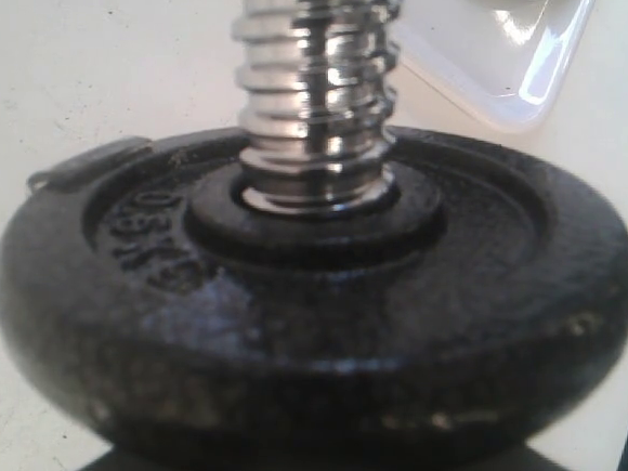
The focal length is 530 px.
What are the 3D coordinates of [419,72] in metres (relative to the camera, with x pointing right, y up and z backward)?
(0.046, 0.071, -0.231)

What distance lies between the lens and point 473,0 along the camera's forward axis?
25.2cm

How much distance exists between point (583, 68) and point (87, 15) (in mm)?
236

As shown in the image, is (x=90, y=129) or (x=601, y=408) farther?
(x=601, y=408)

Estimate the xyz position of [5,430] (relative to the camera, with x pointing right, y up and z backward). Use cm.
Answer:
(-9.7, -6.1, -17.1)

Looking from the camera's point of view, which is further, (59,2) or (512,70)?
(512,70)

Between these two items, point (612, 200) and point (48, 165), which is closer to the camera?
point (48, 165)

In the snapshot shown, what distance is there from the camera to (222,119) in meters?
0.202

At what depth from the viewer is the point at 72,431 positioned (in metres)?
0.176

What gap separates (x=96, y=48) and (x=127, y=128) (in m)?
0.031

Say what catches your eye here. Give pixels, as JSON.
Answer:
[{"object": "mounted disc", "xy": [311, 305]}]

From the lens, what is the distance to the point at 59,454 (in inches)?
6.91

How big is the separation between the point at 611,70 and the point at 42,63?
272 mm

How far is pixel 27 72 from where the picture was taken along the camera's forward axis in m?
0.179

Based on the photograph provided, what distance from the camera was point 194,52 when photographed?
20.1cm

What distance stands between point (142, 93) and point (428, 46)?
4.98 inches

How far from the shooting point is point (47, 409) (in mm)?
173

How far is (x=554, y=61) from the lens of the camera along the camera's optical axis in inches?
10.33
